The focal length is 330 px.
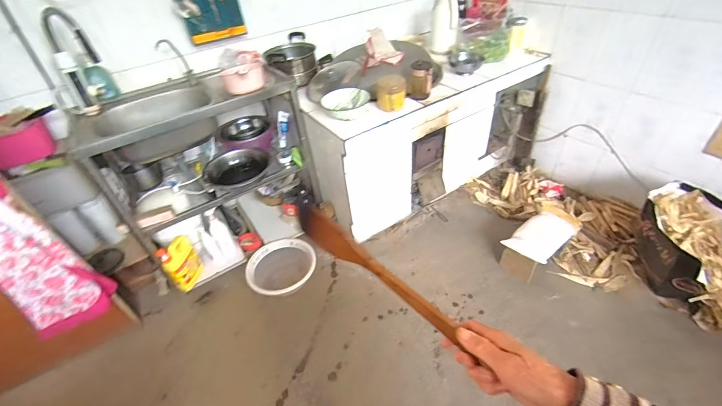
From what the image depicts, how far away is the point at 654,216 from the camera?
1.27 meters

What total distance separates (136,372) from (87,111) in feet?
3.32

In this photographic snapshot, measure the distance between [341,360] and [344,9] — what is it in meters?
1.58

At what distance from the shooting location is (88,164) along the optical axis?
1.06m

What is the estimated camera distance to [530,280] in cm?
141.4

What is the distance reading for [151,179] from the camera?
1468 millimetres

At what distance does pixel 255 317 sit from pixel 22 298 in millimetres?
762

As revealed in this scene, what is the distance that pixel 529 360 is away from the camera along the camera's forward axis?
0.31 meters

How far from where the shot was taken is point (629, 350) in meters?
1.23

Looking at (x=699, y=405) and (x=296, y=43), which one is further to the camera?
(x=296, y=43)

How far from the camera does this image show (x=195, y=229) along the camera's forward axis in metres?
1.51

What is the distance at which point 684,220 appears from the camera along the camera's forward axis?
47.89 inches

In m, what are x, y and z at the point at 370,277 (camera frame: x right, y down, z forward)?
(0.044, 0.336, 1.479)

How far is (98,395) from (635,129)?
2.43 m

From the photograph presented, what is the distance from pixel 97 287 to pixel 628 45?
6.956 ft

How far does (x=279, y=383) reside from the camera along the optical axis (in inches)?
47.73

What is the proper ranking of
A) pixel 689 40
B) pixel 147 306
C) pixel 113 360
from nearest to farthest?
pixel 689 40 < pixel 113 360 < pixel 147 306

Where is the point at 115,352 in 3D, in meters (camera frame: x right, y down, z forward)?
(-1.014, 0.616, 1.366)

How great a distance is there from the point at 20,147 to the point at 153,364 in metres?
0.92

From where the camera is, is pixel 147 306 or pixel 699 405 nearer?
pixel 699 405

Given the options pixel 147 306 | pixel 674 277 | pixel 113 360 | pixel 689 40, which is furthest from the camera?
pixel 147 306

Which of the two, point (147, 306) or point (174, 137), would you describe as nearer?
point (174, 137)

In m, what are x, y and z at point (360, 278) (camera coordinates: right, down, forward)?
(-0.004, 0.342, 1.486)
